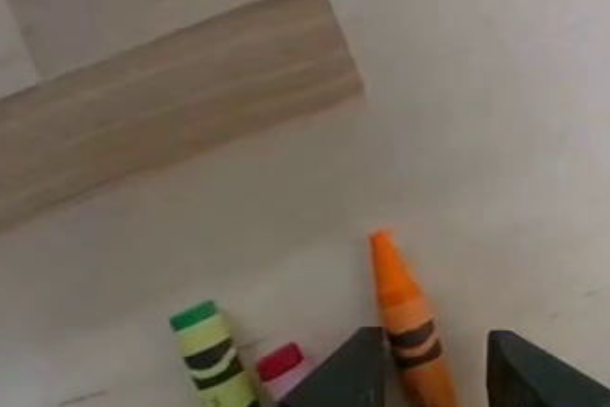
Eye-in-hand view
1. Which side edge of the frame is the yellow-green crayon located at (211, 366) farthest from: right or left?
right
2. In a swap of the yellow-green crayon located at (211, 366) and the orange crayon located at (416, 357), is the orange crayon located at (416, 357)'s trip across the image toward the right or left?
left
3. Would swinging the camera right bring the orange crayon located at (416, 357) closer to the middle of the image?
yes
